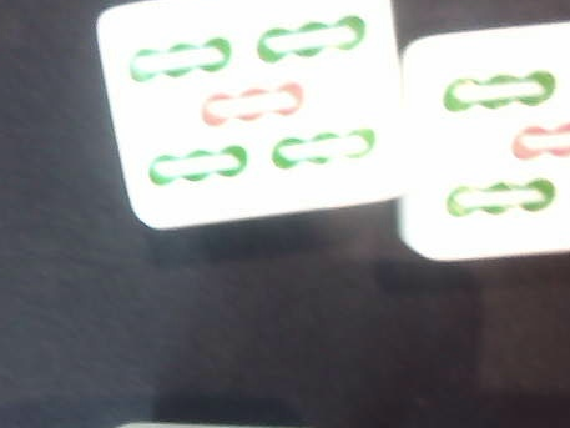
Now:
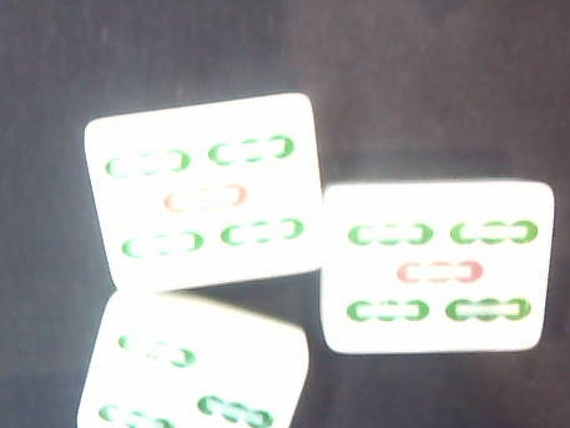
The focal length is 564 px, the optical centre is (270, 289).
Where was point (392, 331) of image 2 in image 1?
[506, 226]
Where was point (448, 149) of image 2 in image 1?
[552, 6]
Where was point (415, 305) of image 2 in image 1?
[536, 187]
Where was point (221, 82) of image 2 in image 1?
out of view
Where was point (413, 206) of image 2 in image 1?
[527, 52]
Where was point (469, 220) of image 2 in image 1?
out of view
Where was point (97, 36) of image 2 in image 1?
out of view
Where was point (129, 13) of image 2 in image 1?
out of view
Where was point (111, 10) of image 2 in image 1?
out of view
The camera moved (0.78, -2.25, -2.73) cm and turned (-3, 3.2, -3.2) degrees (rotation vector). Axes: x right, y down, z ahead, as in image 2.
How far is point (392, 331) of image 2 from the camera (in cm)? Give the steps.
Same point in image 1: (506, 226)
Lens distortion: small
Without the rotation = (506, 226) rotated by (3, -3.2, 3.2) degrees = (475, 210)
Parallax in y = 210 - 331 = -121 px
Pixels from centre = 210 - 289 = -79 px
Depth = (focal length × move down - pixels from centre × move ahead) / parallax = (564 × (-2.25) - (-79) × (-2.73)) / (-121) = (-1269 - 215.67) / (-121) = -1484.67 / (-121) = 12.3 cm
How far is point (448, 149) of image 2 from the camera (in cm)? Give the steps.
Same point in image 1: (552, 6)
Lens distortion: small
Without the rotation = (552, 6) rotated by (3, -3.2, 3.2) degrees = (537, -8)
Parallax in y = -8 - 149 = -157 px
Pixels from centre = -8 - 289 = -297 px
Depth = (focal length × move down - pixels from centre × move ahead) / parallax = (564 × (-2.25) - (-297) × (-2.73)) / (-157) = (-1269 - 810.81) / (-157) = -2079.81 / (-157) = 13.2 cm
